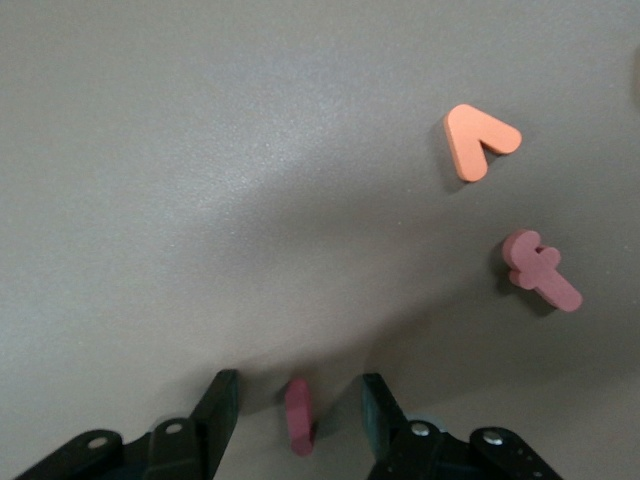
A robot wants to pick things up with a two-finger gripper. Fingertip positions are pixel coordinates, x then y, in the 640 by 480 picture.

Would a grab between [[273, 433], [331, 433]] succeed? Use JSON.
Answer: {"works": true}

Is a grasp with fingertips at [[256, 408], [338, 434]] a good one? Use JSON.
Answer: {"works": true}

